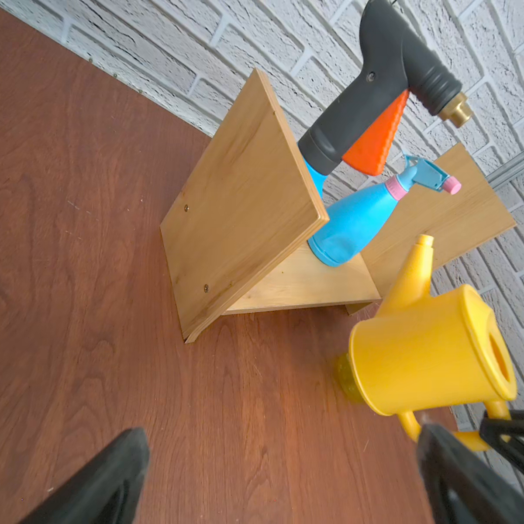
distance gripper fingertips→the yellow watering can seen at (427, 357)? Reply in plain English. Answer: It's 19.4 cm.
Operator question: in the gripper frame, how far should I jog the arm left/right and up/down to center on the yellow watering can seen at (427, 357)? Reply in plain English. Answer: Move the gripper 11.9 cm to the right and 8.5 cm down.
